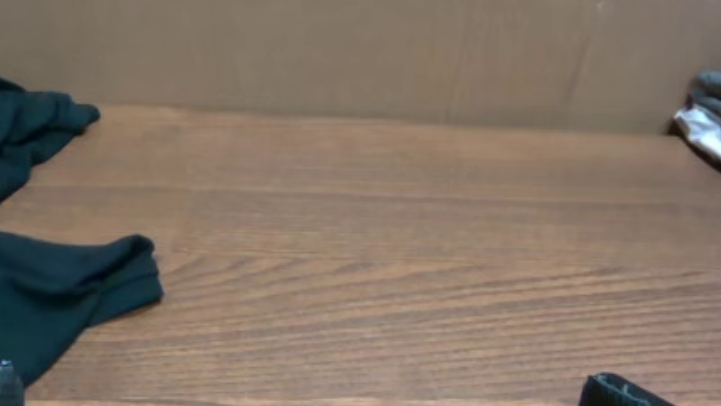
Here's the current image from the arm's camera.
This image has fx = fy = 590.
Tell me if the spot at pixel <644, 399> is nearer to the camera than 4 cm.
no

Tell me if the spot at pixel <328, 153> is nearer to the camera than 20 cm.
no

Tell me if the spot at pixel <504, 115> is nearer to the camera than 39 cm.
no

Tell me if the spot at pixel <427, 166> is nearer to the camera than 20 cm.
no

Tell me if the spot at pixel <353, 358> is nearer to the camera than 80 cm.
yes

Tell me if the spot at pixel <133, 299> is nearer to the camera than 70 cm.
yes

